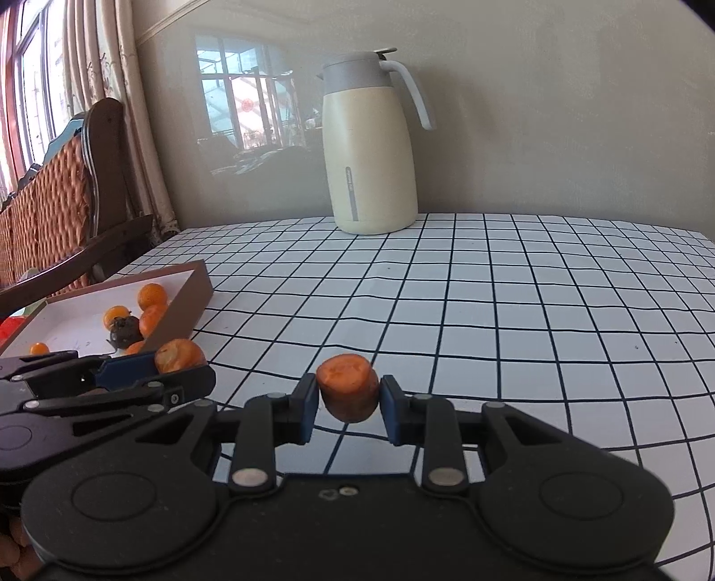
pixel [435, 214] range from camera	53 centimetres.
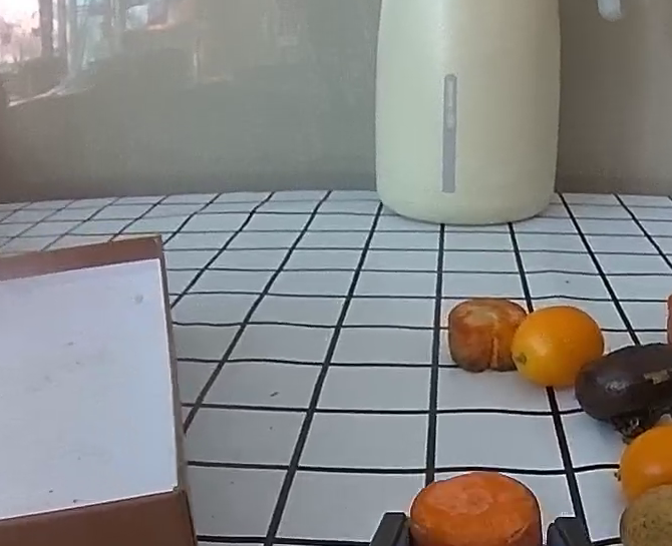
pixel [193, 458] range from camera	26 centimetres.
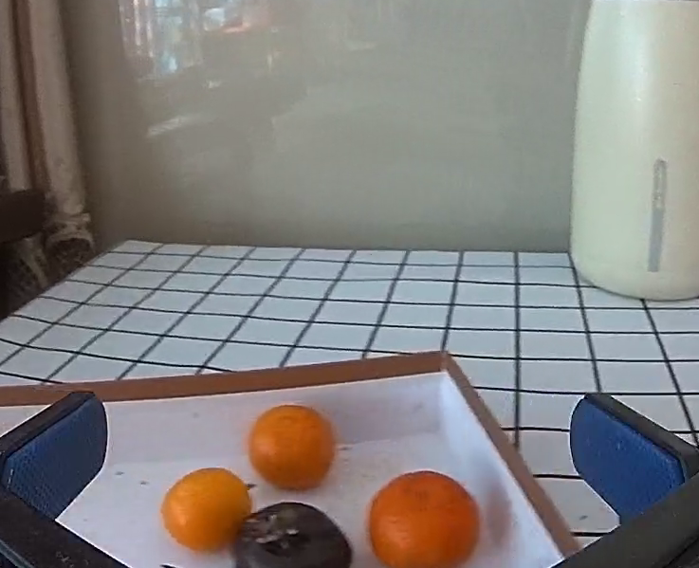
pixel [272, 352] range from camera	45 centimetres.
